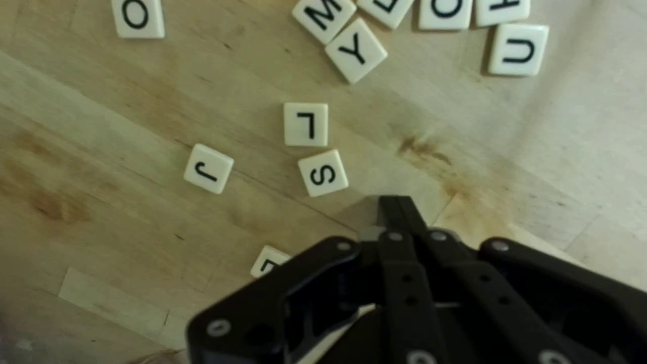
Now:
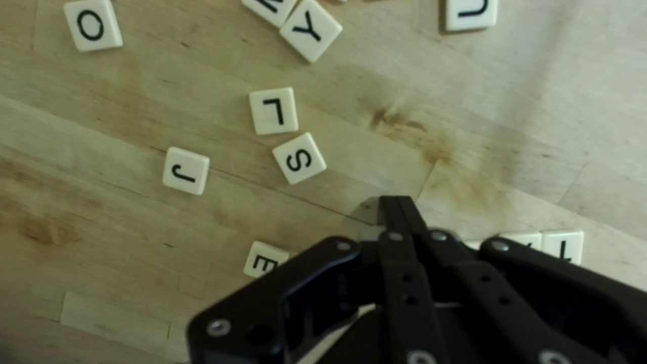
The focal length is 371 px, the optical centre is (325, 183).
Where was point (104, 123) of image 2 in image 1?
[133, 110]
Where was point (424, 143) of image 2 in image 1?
[446, 175]
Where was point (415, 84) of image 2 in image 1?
[448, 119]
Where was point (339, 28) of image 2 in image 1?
[385, 54]
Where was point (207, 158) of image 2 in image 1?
[232, 160]
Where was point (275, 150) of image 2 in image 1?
[300, 162]
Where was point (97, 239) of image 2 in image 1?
[108, 221]
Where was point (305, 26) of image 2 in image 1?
[351, 47]
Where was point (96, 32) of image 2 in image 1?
[140, 21]
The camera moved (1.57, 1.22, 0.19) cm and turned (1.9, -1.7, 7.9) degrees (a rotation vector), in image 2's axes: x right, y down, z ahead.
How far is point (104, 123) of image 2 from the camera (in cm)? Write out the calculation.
Match in image 1: (133, 110)
Lens distortion: small
Without the rotation = (133, 110) rotated by (-1.9, 1.7, -7.9) degrees = (140, 149)
Disparity in x = 140 − 104 = 36 px
Pixels from centre = 140 − 325 = -185 px
Depth = (focal length × move right − pixels from centre × move ahead) / disparity = (371 × 1.57 − (-185) × 0.19) / 36 = (582.47 − (-35.15)) / 36 = 617.62 / 36 = 17.2 cm
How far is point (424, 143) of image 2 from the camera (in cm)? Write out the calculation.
Match in image 1: (446, 175)
Lens distortion: small
Without the rotation = (446, 175) rotated by (-1.9, 1.7, -7.9) degrees = (457, 170)
Disparity in x = 457 − 424 = 33 px
Pixels from centre = 457 − 325 = 132 px
Depth = (focal length × move right − pixels from centre × move ahead) / disparity = (371 × 1.57 − 132 × 0.19) / 33 = (582.47 − 25.08) / 33 = 557.39 / 33 = 16.9 cm
